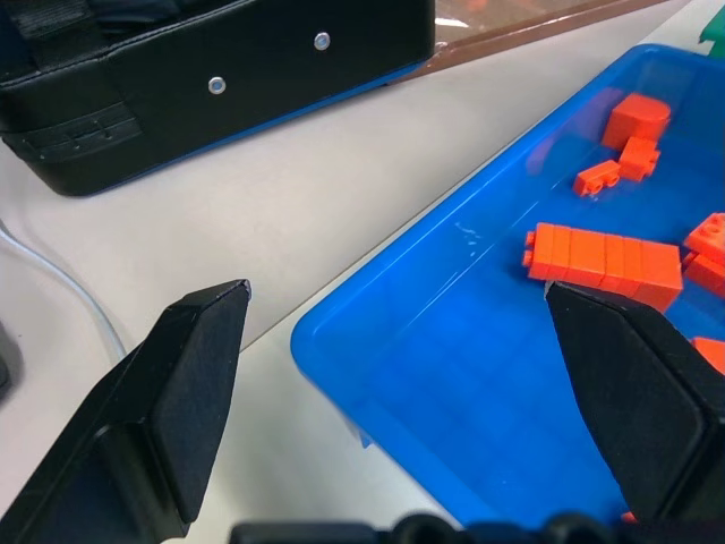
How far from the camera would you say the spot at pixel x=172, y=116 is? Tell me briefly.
Approximately 313 mm.
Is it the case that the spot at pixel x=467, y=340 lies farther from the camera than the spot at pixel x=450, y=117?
No.
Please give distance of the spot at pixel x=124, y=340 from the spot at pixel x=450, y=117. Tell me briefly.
About 292 mm, straight-line.
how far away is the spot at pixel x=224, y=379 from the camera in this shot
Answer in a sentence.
The spot at pixel x=224, y=379 sits about 86 mm away.
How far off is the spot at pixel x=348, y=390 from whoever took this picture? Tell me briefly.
About 165 mm.
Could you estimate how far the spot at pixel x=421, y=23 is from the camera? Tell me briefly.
363 mm from the camera.
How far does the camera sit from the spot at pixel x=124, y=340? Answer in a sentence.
That's 253 mm.
